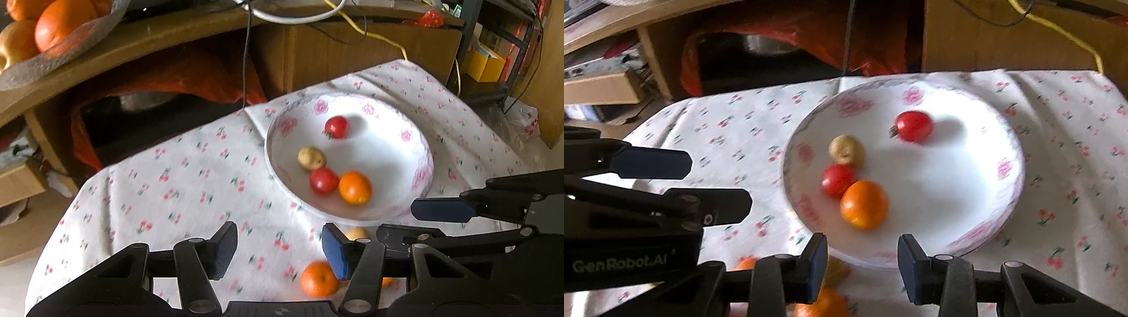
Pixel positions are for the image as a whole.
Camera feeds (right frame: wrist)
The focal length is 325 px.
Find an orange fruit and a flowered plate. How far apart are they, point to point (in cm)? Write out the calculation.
Orange fruit: at (863, 204), depth ≈ 20.5 cm
Flowered plate: at (1001, 169), depth ≈ 22.4 cm
Offset across the image ≈ 10.4 cm
Depth offset = 22.4 - 20.5 = 1.9 cm
Straight-line distance = √(offset across the image² + depth offset²) = √(10.4² + 1.9²) = 10.6 cm
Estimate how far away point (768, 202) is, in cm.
25.6
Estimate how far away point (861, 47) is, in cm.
44.8
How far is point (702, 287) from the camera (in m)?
0.072
